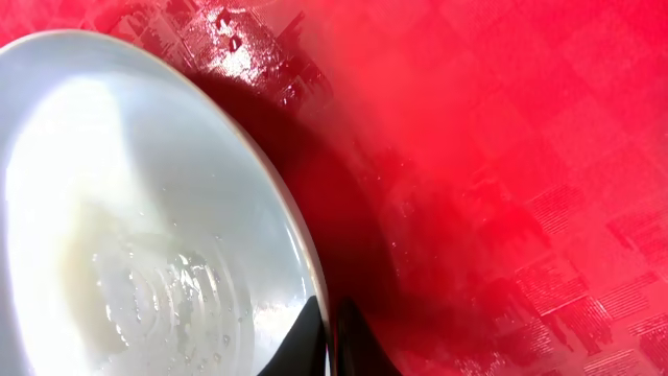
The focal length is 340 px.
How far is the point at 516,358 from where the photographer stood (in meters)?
0.085

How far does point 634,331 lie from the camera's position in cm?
7.6

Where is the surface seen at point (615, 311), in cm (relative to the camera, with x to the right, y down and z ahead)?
(6.5, 2.9, 7.7)

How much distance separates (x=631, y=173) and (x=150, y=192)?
0.136 m

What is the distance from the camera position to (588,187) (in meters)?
0.076

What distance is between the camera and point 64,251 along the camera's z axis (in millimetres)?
140

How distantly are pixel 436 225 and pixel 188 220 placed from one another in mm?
79

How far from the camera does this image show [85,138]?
126 millimetres

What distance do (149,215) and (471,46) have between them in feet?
0.373

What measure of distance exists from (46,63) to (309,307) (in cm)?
13.0

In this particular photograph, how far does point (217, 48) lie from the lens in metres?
0.105

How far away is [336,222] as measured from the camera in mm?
98

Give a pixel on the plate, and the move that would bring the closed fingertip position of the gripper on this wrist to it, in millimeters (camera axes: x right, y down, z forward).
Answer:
(137, 230), offset (-70, -19, 28)

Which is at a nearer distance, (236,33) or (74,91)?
(236,33)

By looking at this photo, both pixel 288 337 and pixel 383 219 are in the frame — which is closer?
pixel 288 337

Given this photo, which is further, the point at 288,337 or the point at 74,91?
the point at 74,91

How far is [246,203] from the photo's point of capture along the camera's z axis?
4.09 inches

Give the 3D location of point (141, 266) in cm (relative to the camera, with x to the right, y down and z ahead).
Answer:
(-7.0, 3.0, 12.4)
